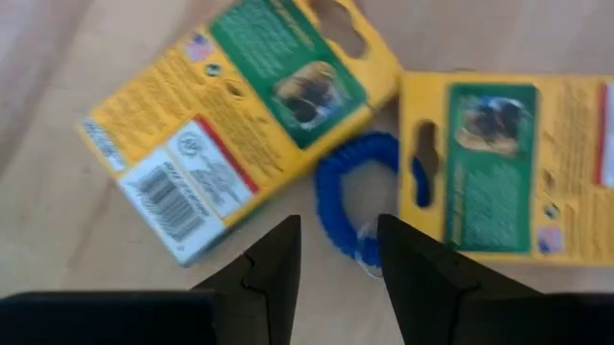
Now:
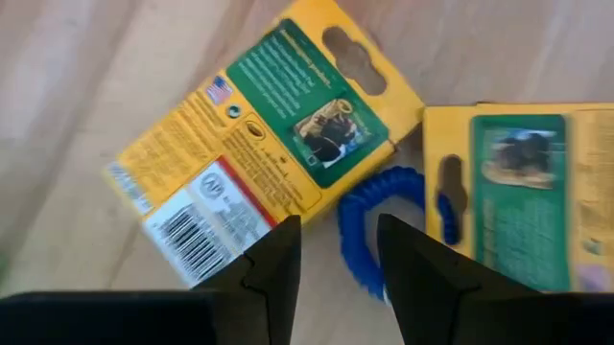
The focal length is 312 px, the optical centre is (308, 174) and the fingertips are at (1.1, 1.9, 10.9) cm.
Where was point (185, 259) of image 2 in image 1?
[161, 216]
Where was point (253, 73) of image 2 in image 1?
[234, 31]
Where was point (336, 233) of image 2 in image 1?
[312, 194]
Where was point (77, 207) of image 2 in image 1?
[48, 163]
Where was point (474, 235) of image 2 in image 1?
[444, 198]
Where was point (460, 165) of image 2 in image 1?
[433, 130]
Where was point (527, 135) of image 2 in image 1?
[499, 104]
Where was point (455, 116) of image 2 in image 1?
[432, 82]
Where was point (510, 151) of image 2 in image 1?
[483, 119]
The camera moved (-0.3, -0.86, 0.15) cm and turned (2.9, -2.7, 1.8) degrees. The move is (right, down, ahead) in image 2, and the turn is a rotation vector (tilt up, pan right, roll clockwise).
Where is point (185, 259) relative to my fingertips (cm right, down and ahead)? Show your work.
In image 1: (161, 216)
Lens distortion: small
Corrected for the turn = (161, 216) rotated by (-2.9, 2.7, -1.8) degrees = (179, 235)
Parallax in y = 235 - 259 = -24 px
Pixels from centre = 235 - 174 = 61 px
Depth = (focal length × move down - pixels from centre × move ahead) / parallax = (312 × (-0.86) - 61 × 0.15) / (-24) = (-268.32 - 9.15) / (-24) = -277.47 / (-24) = 11.6 cm
Right of the camera = (x - centre x) × depth / focal length = (185 - 308) × 11.6 / 312 = -4.6 cm
Down from the camera = (y - centre y) × depth / focal length = (259 - 174) × 11.6 / 312 = 3.2 cm
Offset = (right, down, depth) - fingertips = (-4.6, 3.2, 11.6) - (1.1, 1.9, 10.9) = (-5.7, 1.3, 0.7) cm
Between the fingers? no
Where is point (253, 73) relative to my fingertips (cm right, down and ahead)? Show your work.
In image 1: (234, 31)
Lens distortion: small
Corrected for the turn = (234, 31) rotated by (-2.9, 2.7, -1.8) degrees = (247, 53)
Parallax in y = 53 - 73 = -20 px
Pixels from centre = 53 - 174 = -121 px
Depth = (focal length × move down - pixels from centre × move ahead) / parallax = (312 × (-0.86) - (-121) × 0.15) / (-20) = (-268.32 - (-18.15)) / (-20) = -250.17 / (-20) = 12.5 cm
Right of the camera = (x - centre x) × depth / focal length = (253 - 308) × 12.5 / 312 = -2.2 cm
Down from the camera = (y - centre y) × depth / focal length = (73 - 174) × 12.5 / 312 = -4.0 cm
Offset = (right, down, depth) - fingertips = (-2.2, -4.0, 12.5) - (1.1, 1.9, 10.9) = (-3.3, -5.9, 1.6) cm
Between the fingers? no
